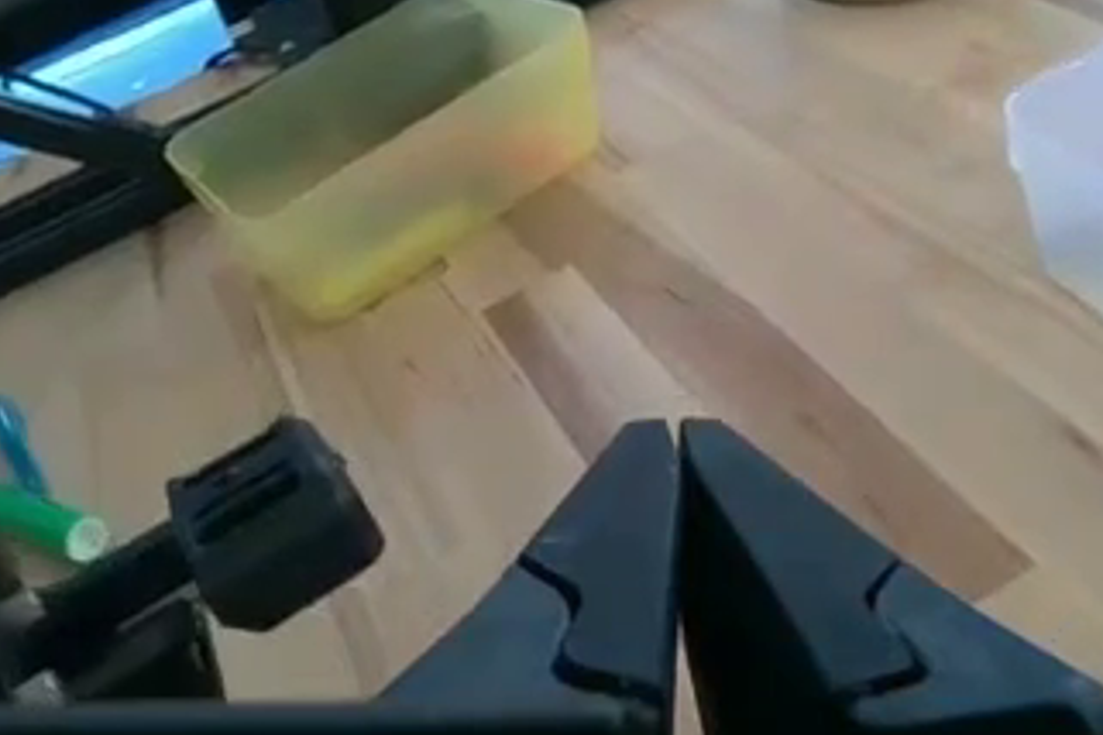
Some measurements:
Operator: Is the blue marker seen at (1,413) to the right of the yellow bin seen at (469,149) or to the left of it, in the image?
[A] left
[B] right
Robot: A
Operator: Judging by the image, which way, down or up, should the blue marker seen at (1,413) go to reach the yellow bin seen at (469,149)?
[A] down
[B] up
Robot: B
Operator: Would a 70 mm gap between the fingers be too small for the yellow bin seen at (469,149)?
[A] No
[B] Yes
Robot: B
